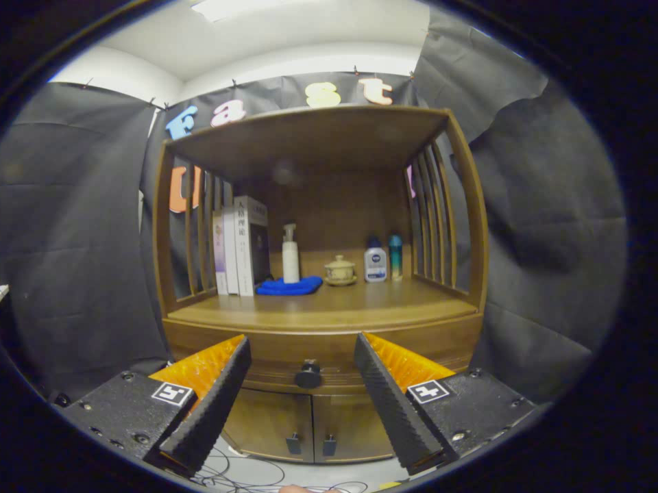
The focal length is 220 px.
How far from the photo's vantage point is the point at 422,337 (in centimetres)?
26.7

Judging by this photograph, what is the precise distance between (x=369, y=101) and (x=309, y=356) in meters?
1.33

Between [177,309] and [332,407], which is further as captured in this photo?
[177,309]

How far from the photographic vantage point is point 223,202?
1.774ft

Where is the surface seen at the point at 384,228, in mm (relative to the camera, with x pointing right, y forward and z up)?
(159, 619, 60)

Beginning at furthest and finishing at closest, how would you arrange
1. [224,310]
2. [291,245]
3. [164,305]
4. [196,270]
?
1. [291,245]
2. [196,270]
3. [224,310]
4. [164,305]

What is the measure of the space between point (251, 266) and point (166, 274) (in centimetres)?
20.5

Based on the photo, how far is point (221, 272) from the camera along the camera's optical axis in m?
0.48

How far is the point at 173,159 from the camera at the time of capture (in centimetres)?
33.0

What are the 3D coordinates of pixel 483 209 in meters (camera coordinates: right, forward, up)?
(0.247, 0.279, 0.067)

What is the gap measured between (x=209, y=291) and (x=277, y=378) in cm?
29.6

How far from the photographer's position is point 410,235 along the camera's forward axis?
614mm

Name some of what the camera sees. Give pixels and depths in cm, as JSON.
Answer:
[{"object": "drawer", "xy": [284, 366], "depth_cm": 26.9}, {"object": "countertop", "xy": [338, 305], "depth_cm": 39.3}]

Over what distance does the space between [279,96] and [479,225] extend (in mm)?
1279

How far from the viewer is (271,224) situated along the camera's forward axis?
0.63 metres

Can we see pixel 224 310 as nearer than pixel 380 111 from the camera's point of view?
No

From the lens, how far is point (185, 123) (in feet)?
3.01

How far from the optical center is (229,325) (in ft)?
0.95
